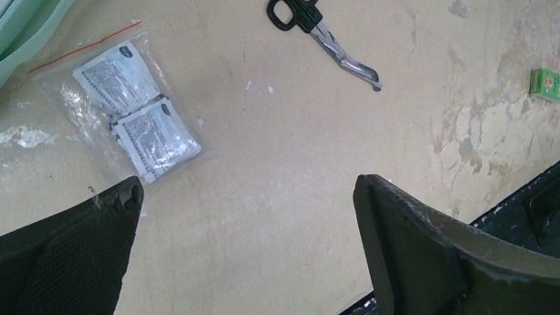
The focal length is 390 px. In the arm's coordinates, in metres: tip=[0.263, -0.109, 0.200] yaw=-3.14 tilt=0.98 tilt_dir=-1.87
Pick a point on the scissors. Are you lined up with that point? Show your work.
Scissors: at (306, 15)
Spot straight below the gripper: (173, 166)
Gap right in the picture ≈ 0.121 m
Gap up in the picture ≈ 0.141 m
Picture right, in the arm's axes = (cos(yaw), sin(yaw)) = (cos(-3.14), sin(-3.14)) = (-1.000, -0.002)
Picture up, in the arm's axes = (-sin(yaw), cos(yaw)) = (0.002, -1.000)
Move = gap right · picture right + gap up · picture up = 0.121 · (-1.000, -0.002) + 0.141 · (0.002, -1.000) = (-0.121, -0.141) m
Target = tip + move = (0.263, -0.109) + (-0.121, -0.141) = (0.142, -0.250) m
Distance to move = √((-0.121)² + (-0.141)²) = 0.186 m
Lined up (within 0.02 m)? 0.186 ≥ 0.02, so no
